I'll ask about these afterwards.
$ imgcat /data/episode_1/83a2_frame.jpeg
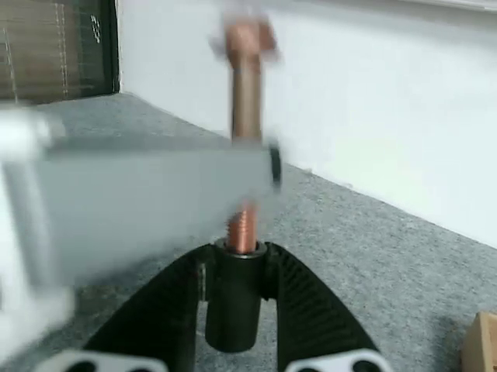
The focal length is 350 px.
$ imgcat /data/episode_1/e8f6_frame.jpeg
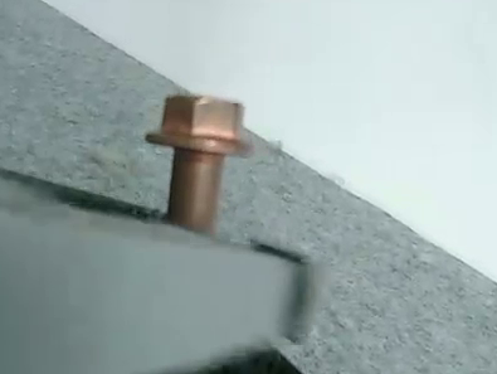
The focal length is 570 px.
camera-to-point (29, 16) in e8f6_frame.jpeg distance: 59.0 cm
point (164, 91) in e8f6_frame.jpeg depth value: 54.0 cm
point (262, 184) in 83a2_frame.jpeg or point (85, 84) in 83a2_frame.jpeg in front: point (262, 184) in 83a2_frame.jpeg
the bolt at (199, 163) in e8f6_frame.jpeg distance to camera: 10.4 cm
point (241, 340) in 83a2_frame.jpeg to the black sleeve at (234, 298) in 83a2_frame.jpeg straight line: 1.8 cm
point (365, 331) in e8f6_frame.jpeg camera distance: 34.1 cm
